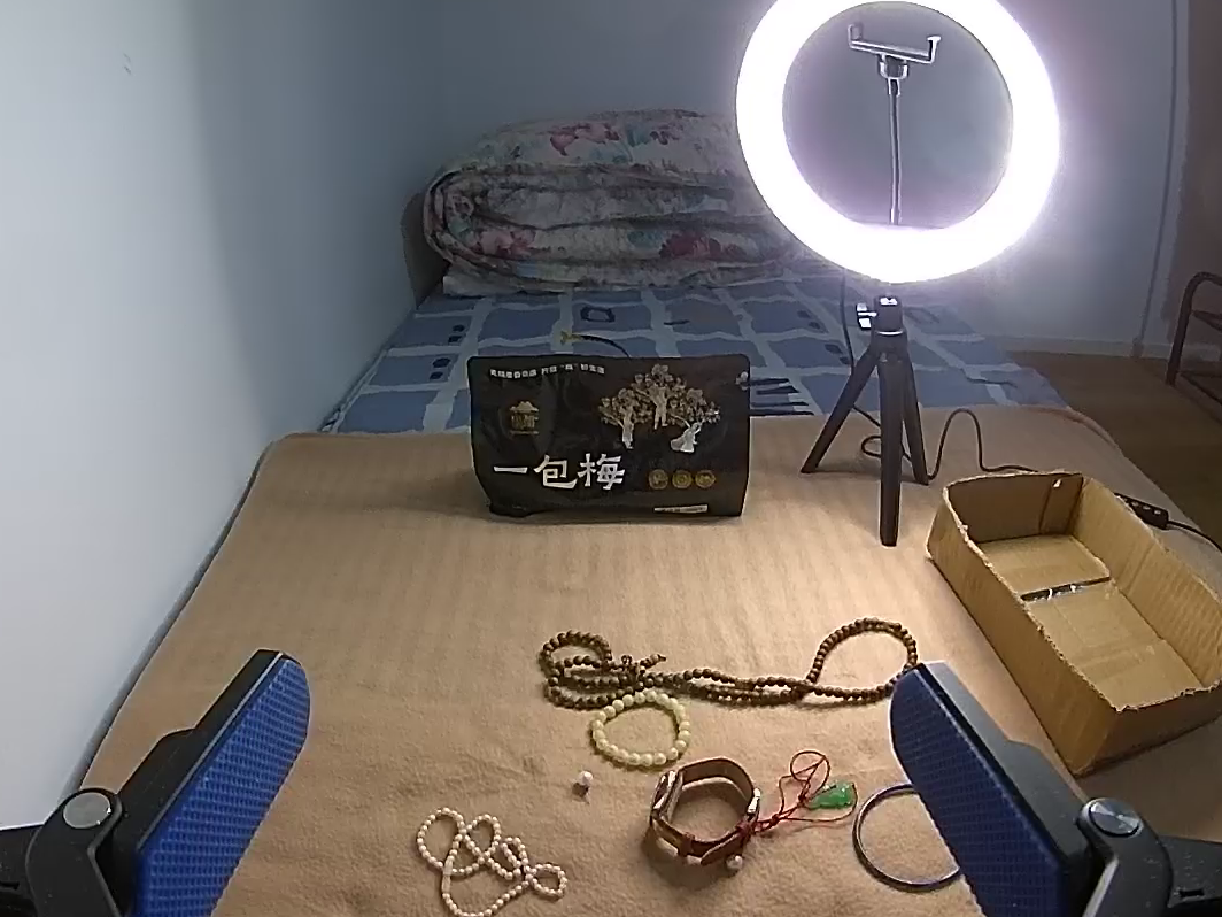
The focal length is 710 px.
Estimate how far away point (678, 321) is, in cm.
112.6
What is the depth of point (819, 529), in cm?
59.0
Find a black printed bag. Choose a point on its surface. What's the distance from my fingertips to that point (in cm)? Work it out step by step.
Where the fingertips would meet: at (591, 645), depth ≈ 13.1 cm
Black printed bag: at (562, 428), depth ≈ 59.5 cm
Ahead = object depth - fingertip depth = 59.5 - 13.1 = 46.4 cm
Right of the fingertips ≈ -2.5 cm
Down from the fingertips ≈ -6.2 cm
Distance = √(ahead² + right² + down²) = √(46.4² + (-2.5)² + (-6.2)²) = 46.9 cm
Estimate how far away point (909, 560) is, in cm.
54.4
